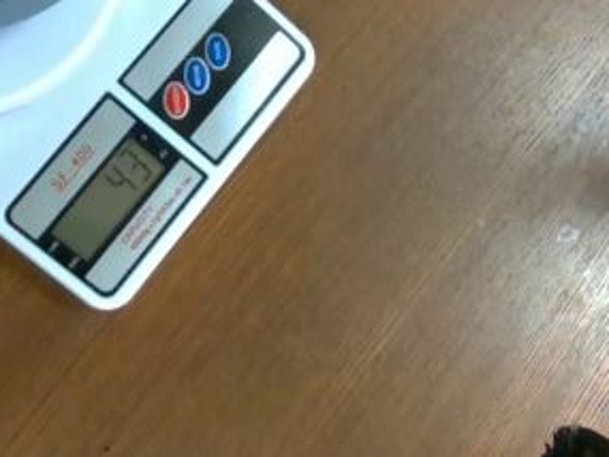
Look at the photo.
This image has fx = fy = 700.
Of the point at (409, 33) and the point at (80, 56), which sits deeper in the scene?
Answer:
the point at (409, 33)
Tell me the distance from the camera to the point at (212, 404). Give it in centimeters.
Answer:
about 30.6cm
What is the distance between the camera and the point at (24, 146) in centimeters?
Answer:
about 27.3cm
Roughly how far is the point at (33, 112) from the point at (212, 404) in the actual scene in centimeters?
Answer:
about 14.7cm
Distance, the point at (90, 359) to the point at (24, 146) in centimeters?
Answer:
about 9.5cm
Depth reading at the point at (150, 227) in centimeters?
Answer:
about 29.0cm
Is the point at (90, 359) less than 50cm out from the lens? Return a boolean.
Answer:
true
Find the distance between the point at (33, 112) and the camera. Give it in centimeters.
Answer:
about 27.5cm
